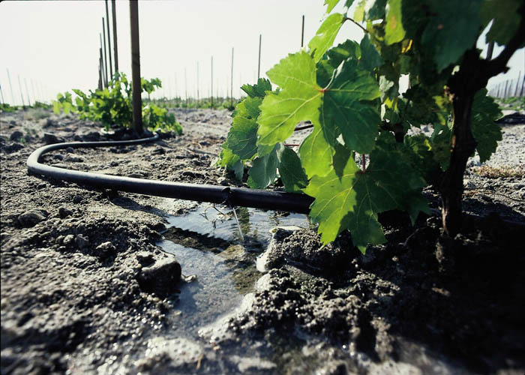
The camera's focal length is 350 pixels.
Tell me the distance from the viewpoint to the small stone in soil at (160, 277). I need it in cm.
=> 35 cm
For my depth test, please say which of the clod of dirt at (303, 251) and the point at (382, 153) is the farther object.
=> the clod of dirt at (303, 251)
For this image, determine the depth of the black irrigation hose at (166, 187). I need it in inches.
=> 20 in
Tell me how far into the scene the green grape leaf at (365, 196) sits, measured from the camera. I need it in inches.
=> 14 in
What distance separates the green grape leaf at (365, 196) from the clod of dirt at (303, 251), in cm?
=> 11 cm
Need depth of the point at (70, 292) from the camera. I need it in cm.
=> 31 cm
